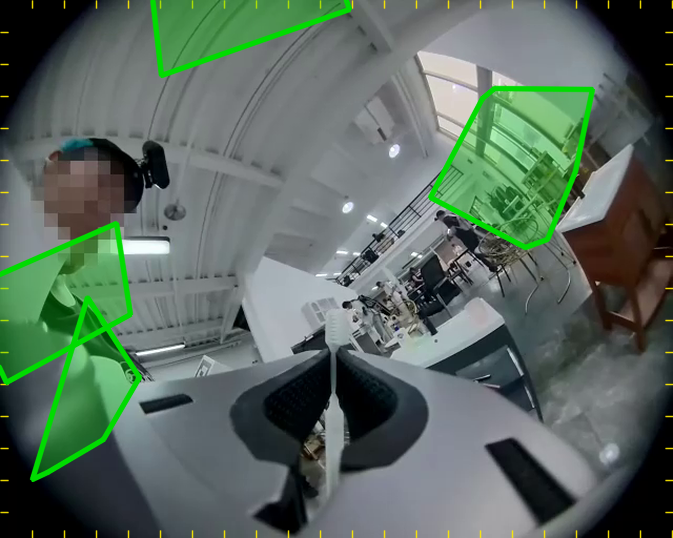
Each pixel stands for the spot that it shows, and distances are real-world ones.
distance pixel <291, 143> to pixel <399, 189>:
6.4 m.
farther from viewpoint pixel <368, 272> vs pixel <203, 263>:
Pixel <368, 272>.
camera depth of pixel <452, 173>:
4.8 m.
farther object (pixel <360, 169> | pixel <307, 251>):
Pixel <307, 251>.
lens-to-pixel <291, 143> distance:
1.3 m.
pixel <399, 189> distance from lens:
6.4 m.
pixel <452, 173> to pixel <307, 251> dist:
7.4 m.
